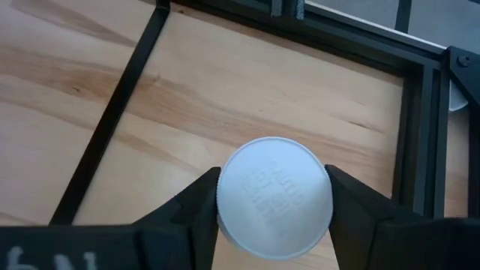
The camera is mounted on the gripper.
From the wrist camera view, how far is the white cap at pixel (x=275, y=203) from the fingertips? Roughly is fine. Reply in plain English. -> Measured at the fingertips, my distance to the white cap at pixel (x=275, y=203) is 3 cm.
